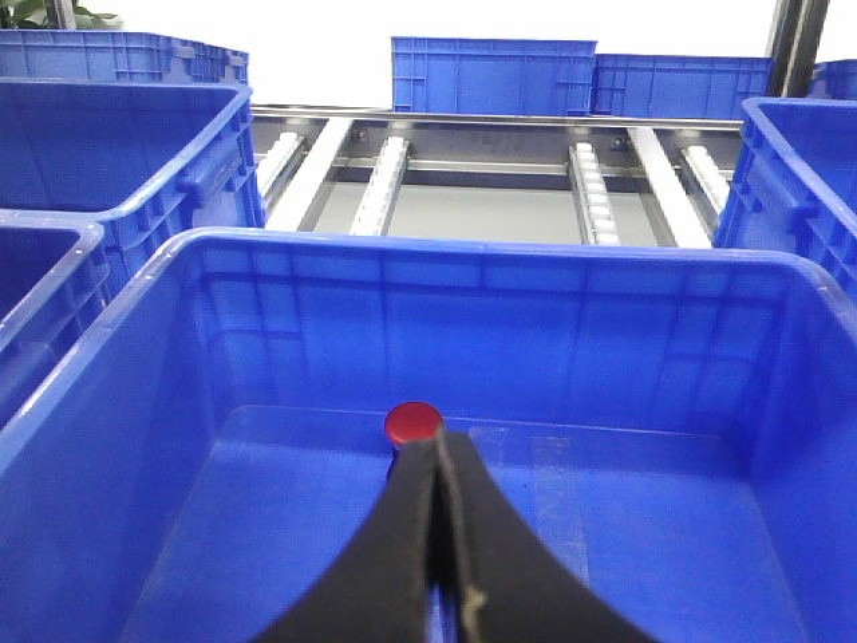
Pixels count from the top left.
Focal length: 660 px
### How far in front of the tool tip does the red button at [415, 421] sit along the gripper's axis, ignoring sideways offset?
Estimated 0.280 m.

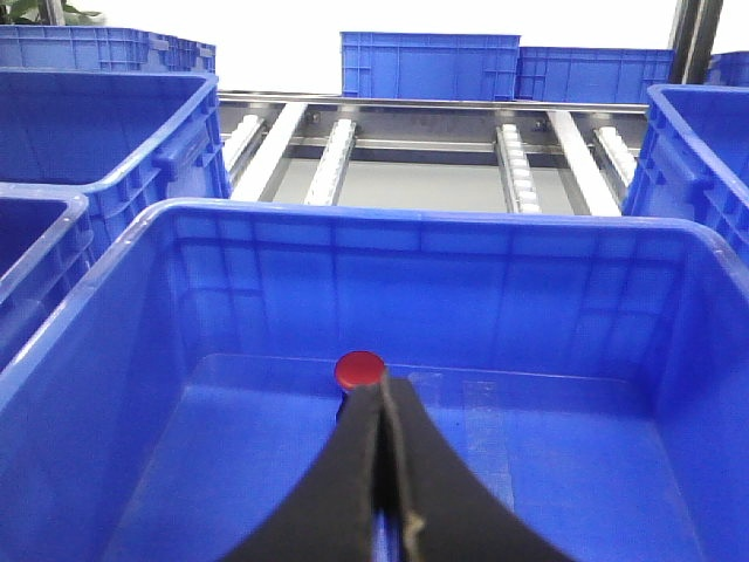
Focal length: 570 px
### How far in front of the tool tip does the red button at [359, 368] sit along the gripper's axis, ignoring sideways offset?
Estimated 0.279 m.

